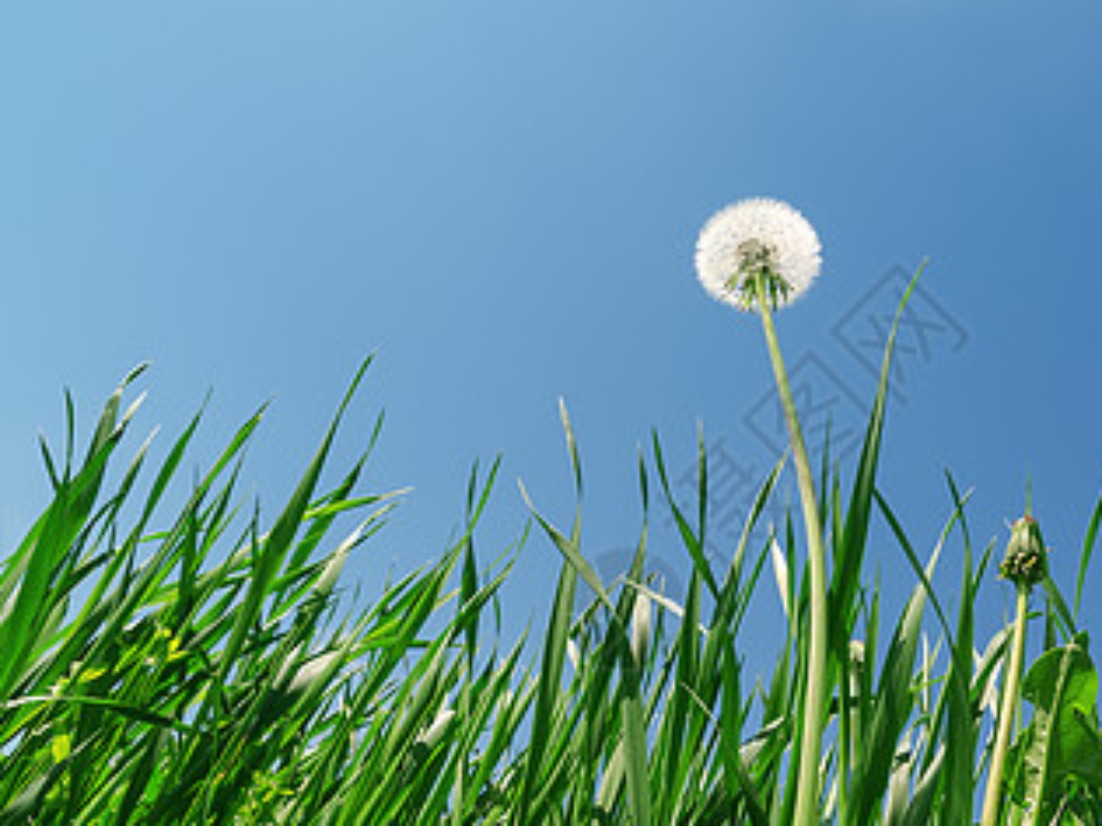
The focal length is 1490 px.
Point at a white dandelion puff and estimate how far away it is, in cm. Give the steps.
Location: (757, 253)
Edges: (694, 260), (816, 250)
Apparent size = √((816 - 694)² + (260 - 250)²) = 122 px
Physical size ≈ 4.5 cm
Depth = focal length × physical size / apparent size = 1490 × 4.5 / 122 = 55.0 cm
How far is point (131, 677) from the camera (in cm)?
44.2
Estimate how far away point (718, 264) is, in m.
0.547
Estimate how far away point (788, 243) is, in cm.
54.2
